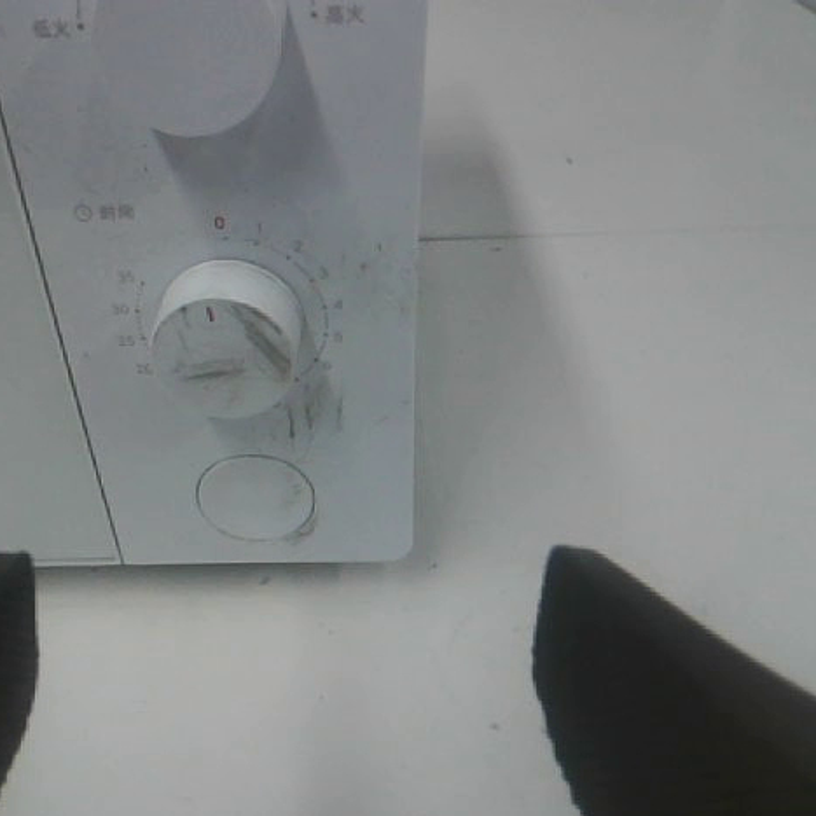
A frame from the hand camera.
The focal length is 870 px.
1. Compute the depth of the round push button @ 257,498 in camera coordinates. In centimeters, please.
roughly 26.2 centimeters
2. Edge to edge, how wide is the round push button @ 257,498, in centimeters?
roughly 3.5 centimeters
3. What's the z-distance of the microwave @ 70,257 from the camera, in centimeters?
roughly 21.6 centimeters
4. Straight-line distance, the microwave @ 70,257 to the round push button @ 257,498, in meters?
roughly 0.092 meters
